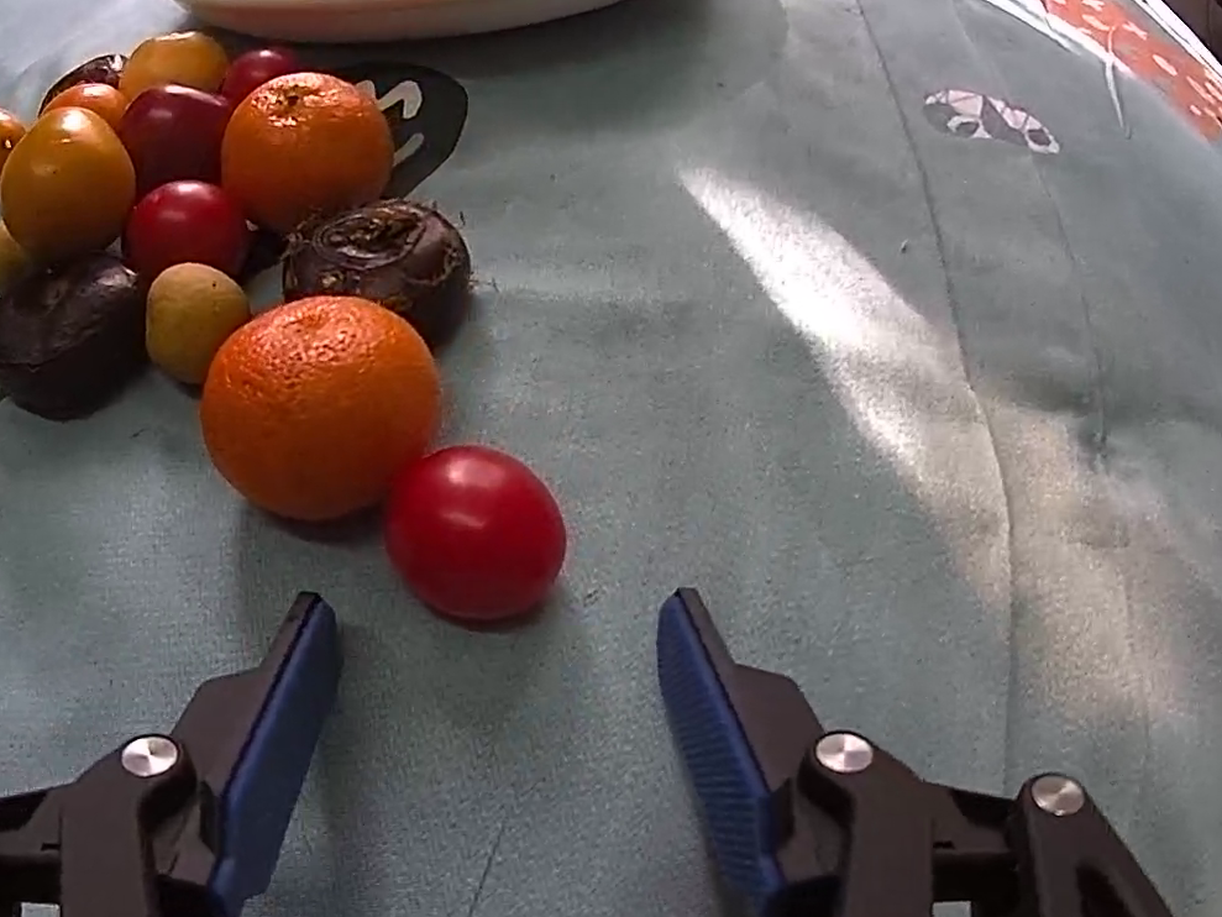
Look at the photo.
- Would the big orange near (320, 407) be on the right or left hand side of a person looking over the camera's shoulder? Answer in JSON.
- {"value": "left"}
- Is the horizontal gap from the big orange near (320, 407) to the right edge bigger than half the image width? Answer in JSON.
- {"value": "yes"}
